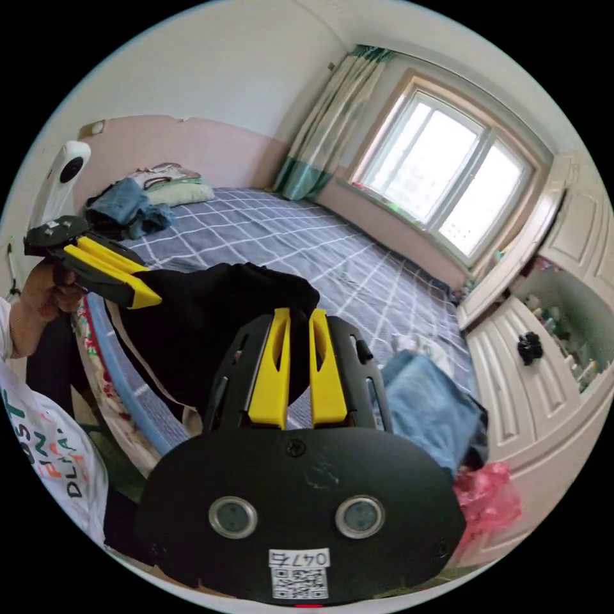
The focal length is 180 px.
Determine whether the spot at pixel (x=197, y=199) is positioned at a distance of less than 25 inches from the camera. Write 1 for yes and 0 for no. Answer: 0
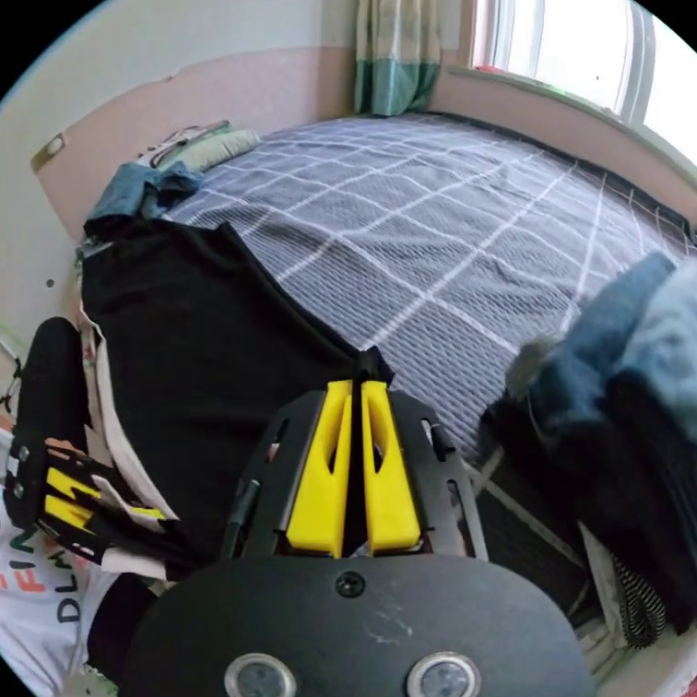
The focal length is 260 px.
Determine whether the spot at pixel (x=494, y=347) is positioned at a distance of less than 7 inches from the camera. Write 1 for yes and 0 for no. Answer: 0
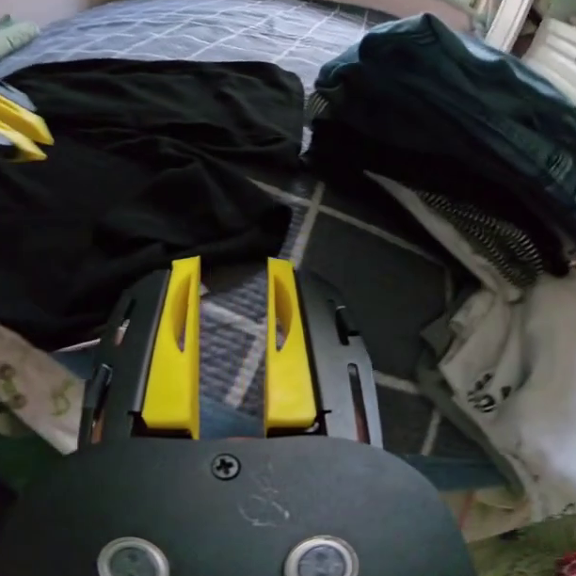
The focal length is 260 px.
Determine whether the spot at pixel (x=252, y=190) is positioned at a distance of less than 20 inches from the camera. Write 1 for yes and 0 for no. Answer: 1
